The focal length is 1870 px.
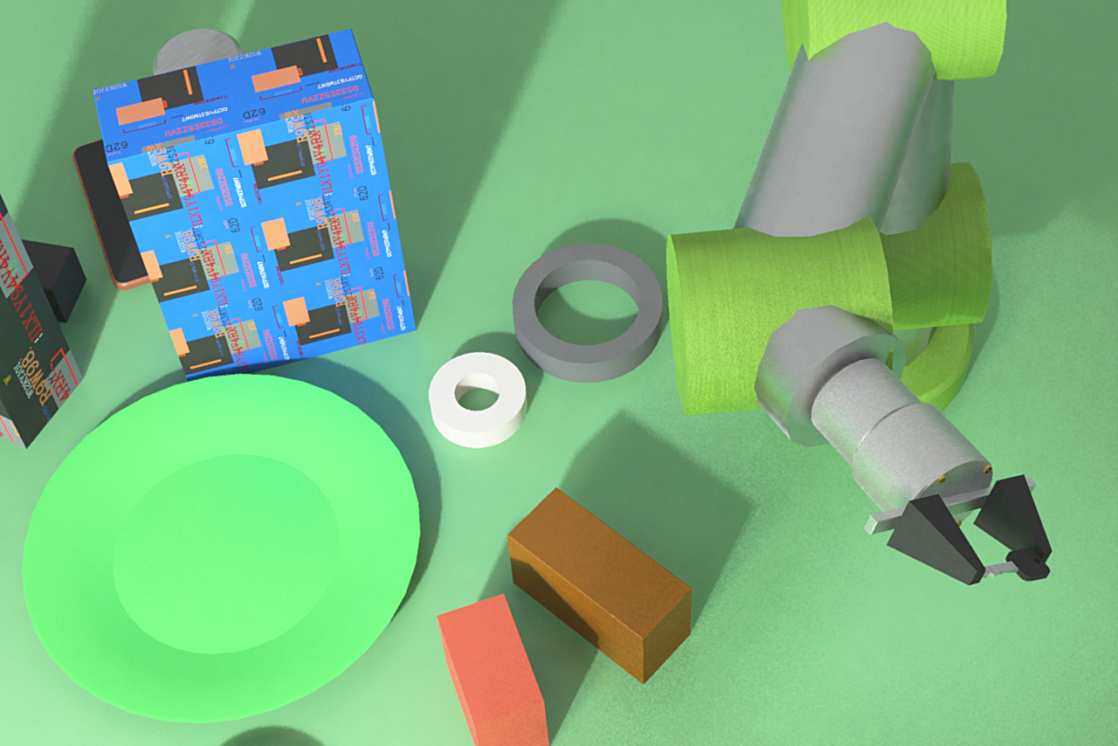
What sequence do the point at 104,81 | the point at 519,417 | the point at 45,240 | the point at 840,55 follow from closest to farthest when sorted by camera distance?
the point at 840,55
the point at 519,417
the point at 45,240
the point at 104,81

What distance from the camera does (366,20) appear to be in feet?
5.05

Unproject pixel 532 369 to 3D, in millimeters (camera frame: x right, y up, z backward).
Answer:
(-19, 2, -1333)

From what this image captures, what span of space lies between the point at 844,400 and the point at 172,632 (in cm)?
48.0

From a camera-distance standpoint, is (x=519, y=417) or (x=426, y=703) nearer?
(x=426, y=703)

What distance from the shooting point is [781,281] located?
3.422ft

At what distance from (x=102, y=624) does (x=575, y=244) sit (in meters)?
0.43

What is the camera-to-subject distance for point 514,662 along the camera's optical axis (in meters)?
1.13

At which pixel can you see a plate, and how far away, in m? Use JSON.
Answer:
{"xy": [221, 548], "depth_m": 1.256}

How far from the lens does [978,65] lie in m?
1.12

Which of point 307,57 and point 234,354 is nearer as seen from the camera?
point 307,57

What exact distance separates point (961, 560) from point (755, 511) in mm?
317

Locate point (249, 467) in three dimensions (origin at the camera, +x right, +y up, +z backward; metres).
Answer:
(-0.214, -0.065, -1.292)

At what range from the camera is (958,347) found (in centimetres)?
128.6

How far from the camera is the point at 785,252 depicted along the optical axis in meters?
1.05

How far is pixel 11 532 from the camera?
127.5cm

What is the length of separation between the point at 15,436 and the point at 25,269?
0.14 m

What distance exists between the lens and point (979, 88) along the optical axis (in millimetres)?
1467
